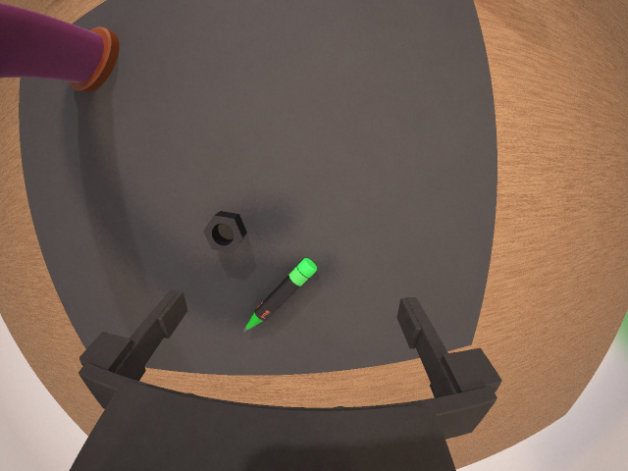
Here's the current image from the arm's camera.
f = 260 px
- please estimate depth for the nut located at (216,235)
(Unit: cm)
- Approx. 27.2 centimetres
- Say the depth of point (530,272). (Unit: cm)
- Approx. 136.4 centimetres
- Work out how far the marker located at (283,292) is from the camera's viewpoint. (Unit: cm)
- Approx. 28.5 centimetres
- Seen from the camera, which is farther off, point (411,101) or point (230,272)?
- Point (230,272)
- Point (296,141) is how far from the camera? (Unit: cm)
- Approx. 25.2 centimetres
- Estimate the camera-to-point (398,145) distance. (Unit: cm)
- Approx. 25.3 centimetres
